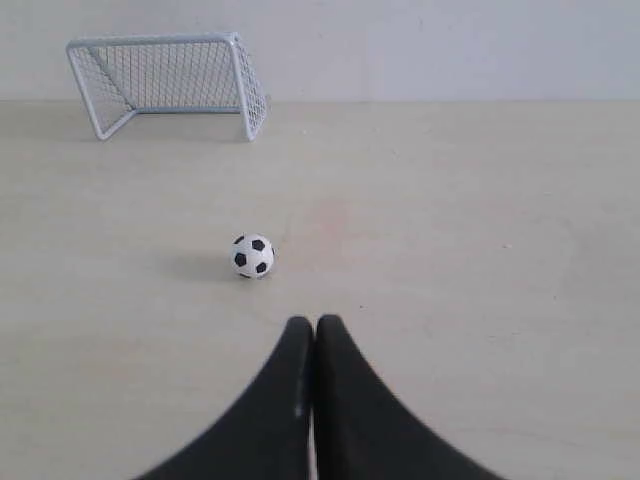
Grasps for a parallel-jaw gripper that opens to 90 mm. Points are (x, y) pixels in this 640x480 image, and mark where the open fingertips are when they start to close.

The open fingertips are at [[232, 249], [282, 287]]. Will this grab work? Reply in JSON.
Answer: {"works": true}

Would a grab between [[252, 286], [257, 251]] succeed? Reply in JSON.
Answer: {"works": true}

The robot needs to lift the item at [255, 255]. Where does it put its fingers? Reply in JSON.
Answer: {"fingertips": [[221, 270], [288, 266]]}

